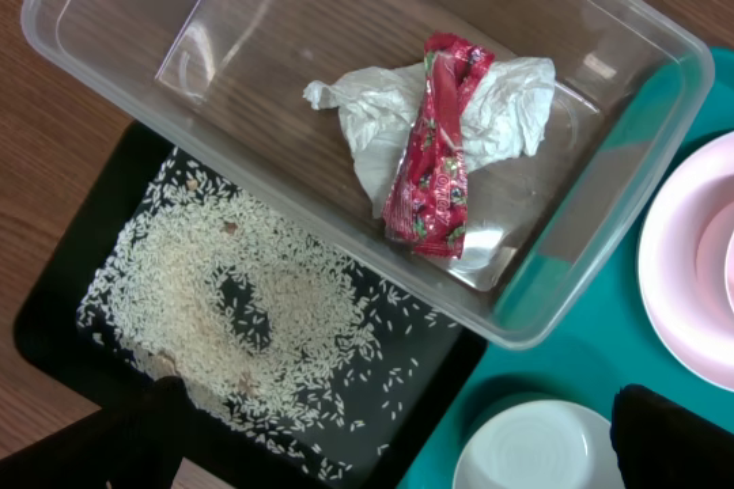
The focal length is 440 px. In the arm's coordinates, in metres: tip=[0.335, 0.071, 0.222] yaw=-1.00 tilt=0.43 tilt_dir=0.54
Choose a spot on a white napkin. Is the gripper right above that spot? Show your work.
White napkin: pixel (377, 95)
Where the gripper would land: (398, 284)
Error right in the picture ≈ -0.014 m
Error up in the picture ≈ 0.118 m
Picture right, in the arm's axes = (cos(yaw), sin(yaw)) = (cos(-1.00), sin(-1.00)) = (0.540, -0.841)
Picture up, in the arm's axes = (-sin(yaw), cos(yaw)) = (0.841, 0.540)
Move = error right × picture right + error up × picture up = -0.014 × (0.540, -0.841) + 0.118 × (0.841, 0.540) = (0.092, 0.075) m
New position = tip + move = (0.335, 0.071) + (0.092, 0.075) = (0.427, 0.146) m
Length of the move = √(0.092² + 0.075²) = 0.119 m
Lined up (within 0.02 m)? 0.119 ≥ 0.02, so no
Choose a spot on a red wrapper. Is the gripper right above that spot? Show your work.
Red wrapper: pixel (424, 215)
Where the gripper would land: (398, 284)
Error right in the picture ≈ 0.016 m
Error up in the picture ≈ 0.048 m
Picture right, in the arm's axes = (cos(yaw), sin(yaw)) = (cos(-1.00), sin(-1.00)) = (0.540, -0.841)
Picture up, in the arm's axes = (-sin(yaw), cos(yaw)) = (0.841, 0.540)
Move = error right × picture right + error up × picture up = 0.016 × (0.540, -0.841) + 0.048 × (0.841, 0.540) = (0.049, 0.012) m
New position = tip + move = (0.335, 0.071) + (0.049, 0.012) = (0.384, 0.083) m
Length of the move = √(0.049² + 0.012²) = 0.050 m
Lined up (within 0.02 m)? 0.050 ≥ 0.02, so no
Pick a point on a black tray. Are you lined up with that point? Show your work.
Black tray: pixel (56, 348)
Where the gripper would land: (398, 284)
Error right in the picture ≈ -0.245 m
Error up in the picture ≈ -0.048 m
Picture right, in the arm's axes = (cos(yaw), sin(yaw)) = (cos(-1.00), sin(-1.00)) = (0.540, -0.841)
Picture up, in the arm's axes = (-sin(yaw), cos(yaw)) = (0.841, 0.540)
Move = error right × picture right + error up × picture up = -0.245 × (0.540, -0.841) + (-0.048) × (0.841, 0.540) = (-0.173, 0.180) m
New position = tip + move = (0.335, 0.071) + (-0.173, 0.180) = (0.162, 0.251) m
Length of the move = √((-0.173)² + 0.180²) = 0.250 m
Lined up (within 0.02 m)? 0.250 ≥ 0.02, so no
